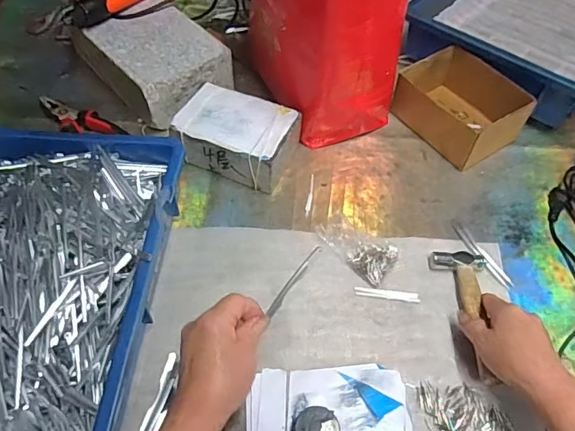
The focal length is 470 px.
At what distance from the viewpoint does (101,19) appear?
0.665 metres

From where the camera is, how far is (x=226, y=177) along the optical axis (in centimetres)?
62.3

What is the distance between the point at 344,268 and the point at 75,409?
310 millimetres

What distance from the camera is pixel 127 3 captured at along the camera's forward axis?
0.691m

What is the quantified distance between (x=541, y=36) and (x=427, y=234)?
0.465 m

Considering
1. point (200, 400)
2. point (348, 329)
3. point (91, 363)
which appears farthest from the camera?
point (348, 329)

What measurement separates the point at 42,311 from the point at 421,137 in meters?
0.523

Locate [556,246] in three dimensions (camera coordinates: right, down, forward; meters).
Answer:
(0.323, 0.039, 0.568)

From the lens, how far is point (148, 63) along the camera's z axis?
2.086ft

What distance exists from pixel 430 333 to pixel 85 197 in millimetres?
398

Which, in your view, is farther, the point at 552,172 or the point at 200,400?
the point at 552,172

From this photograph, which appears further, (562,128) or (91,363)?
(562,128)

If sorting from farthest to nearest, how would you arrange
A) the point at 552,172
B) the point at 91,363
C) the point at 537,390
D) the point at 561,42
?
the point at 561,42 → the point at 552,172 → the point at 91,363 → the point at 537,390

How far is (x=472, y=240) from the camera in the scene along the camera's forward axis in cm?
57.2

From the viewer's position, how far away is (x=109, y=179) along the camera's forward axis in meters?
0.518

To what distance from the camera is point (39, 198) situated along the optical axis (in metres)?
0.496

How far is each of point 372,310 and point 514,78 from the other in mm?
384

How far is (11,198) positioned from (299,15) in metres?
0.367

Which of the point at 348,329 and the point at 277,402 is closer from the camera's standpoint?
the point at 277,402

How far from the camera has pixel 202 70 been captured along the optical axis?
2.116 ft

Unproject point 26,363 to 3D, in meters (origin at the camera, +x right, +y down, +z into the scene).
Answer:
(-0.237, 0.135, 0.411)

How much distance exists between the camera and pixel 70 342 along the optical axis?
0.428 meters

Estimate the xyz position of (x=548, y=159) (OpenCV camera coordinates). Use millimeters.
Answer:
(357, -75, 656)
